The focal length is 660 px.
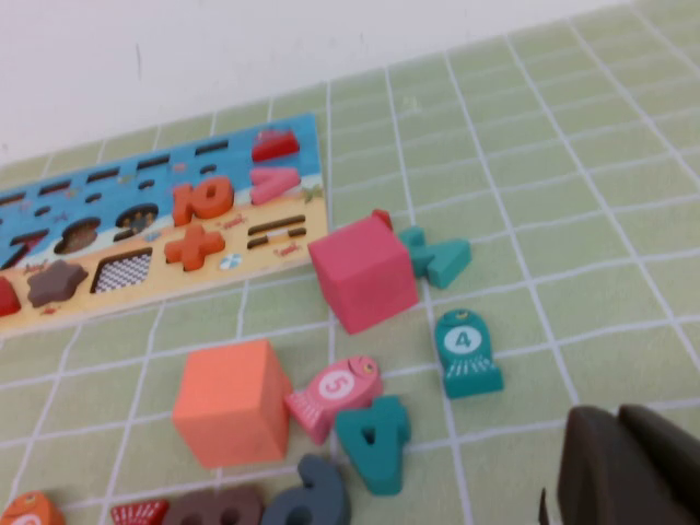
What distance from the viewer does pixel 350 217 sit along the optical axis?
39.2 cm

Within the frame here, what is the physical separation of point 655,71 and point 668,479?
0.42 meters

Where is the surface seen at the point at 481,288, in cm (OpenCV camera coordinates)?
(6.8, 0.9, 32.0)

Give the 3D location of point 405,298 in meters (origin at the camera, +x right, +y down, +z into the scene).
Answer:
(0.030, 0.013, 0.315)

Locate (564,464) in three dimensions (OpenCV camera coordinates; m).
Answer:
(0.039, 0.034, 0.116)

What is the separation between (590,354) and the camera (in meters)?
0.28

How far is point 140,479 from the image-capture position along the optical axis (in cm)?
27.9

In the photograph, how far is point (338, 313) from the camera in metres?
0.32

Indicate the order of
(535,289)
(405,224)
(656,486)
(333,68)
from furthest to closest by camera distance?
(333,68)
(405,224)
(535,289)
(656,486)

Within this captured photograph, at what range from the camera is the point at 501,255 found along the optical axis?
1.098 feet

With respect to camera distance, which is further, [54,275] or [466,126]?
[466,126]

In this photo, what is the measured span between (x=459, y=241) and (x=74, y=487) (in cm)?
21.0

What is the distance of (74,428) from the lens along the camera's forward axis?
0.31 m

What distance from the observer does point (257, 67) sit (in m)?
0.55

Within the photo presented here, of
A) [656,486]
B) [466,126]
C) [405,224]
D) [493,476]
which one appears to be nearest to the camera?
[656,486]

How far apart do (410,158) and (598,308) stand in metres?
0.18

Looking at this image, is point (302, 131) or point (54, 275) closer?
point (54, 275)

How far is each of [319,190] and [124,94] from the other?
0.796ft

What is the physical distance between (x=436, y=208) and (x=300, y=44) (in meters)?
0.24

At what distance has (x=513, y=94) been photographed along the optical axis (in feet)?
1.51

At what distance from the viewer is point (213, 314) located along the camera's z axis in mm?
352

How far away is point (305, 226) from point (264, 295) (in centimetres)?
5.7

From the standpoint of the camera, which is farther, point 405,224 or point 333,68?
point 333,68
